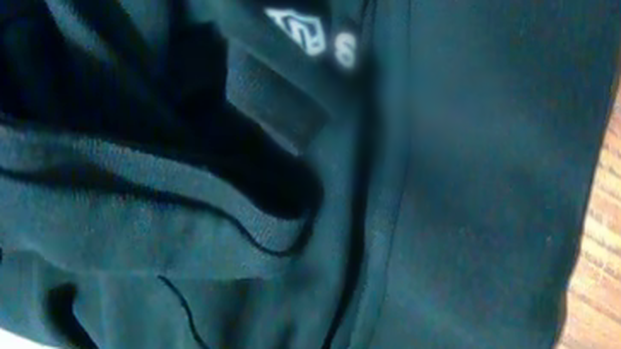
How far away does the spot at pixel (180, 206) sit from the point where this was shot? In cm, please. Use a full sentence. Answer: The spot at pixel (180, 206) appears at a camera distance of 16.4 cm.
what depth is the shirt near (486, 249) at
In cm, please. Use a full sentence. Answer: The camera sees the shirt near (486, 249) at a depth of 17.1 cm.
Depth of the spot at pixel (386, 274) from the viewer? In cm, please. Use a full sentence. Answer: As far as I can tell, the spot at pixel (386, 274) is 17.9 cm from the camera.
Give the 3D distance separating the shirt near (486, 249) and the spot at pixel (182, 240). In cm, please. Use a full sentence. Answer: The Euclidean distance from the shirt near (486, 249) to the spot at pixel (182, 240) measures 9.3 cm.
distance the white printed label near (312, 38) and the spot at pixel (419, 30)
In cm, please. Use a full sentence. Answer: From the white printed label near (312, 38) to the spot at pixel (419, 30) it is 3.0 cm.
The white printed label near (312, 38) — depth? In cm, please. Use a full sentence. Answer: The white printed label near (312, 38) appears at a camera distance of 15.7 cm.
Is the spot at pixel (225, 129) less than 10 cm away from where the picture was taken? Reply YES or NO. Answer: NO.
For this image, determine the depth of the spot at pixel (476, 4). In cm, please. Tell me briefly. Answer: The depth of the spot at pixel (476, 4) is 14.7 cm.
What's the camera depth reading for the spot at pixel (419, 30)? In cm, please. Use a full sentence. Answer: The z-distance from the camera to the spot at pixel (419, 30) is 15.2 cm.
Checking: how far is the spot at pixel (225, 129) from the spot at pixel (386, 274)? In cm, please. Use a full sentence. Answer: The distance from the spot at pixel (225, 129) to the spot at pixel (386, 274) is 6.8 cm.
